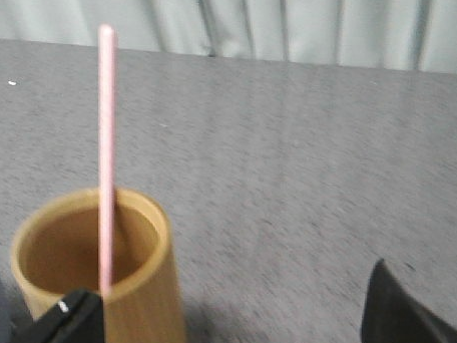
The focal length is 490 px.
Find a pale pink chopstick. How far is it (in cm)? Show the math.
Location: (106, 32)
Endpoints: (107, 25), (107, 295)
Apparent size = 295 - 25 = 270 px
Real size ~ 13.8 cm
Distance = focal length * real size / apparent size = 490 * 13.8 / 270 = 25.0 cm
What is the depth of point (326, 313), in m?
0.370
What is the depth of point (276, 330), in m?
0.361
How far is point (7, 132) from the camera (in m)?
0.597
